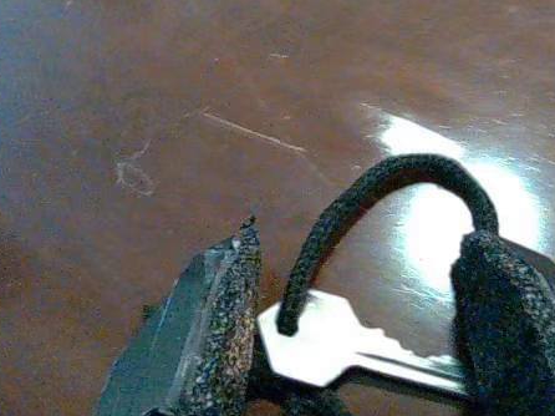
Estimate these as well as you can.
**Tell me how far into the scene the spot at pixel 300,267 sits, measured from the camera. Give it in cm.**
11 cm

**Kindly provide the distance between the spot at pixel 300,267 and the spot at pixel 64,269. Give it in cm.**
6 cm

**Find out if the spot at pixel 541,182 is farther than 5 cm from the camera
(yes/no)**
Yes

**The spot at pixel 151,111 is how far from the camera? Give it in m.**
0.15 m

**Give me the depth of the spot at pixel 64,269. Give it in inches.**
5 in

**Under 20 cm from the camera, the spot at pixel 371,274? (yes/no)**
Yes

